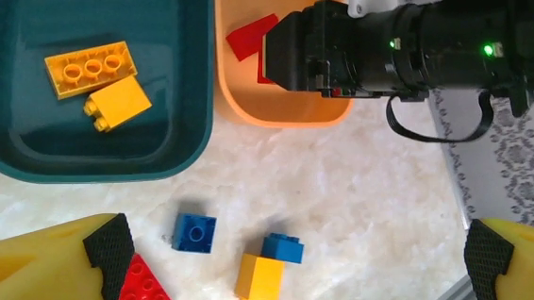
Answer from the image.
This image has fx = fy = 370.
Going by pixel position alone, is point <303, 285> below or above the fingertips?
Point <303, 285> appears below the fingertips in the picture.
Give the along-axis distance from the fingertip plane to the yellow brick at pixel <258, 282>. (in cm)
About 16.6 cm along the axis.
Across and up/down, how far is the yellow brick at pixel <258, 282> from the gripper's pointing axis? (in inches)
Move 1.4 in left and 9.2 in down.
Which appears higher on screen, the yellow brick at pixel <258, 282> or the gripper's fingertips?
In the image, the gripper's fingertips appear higher than the yellow brick at pixel <258, 282>.
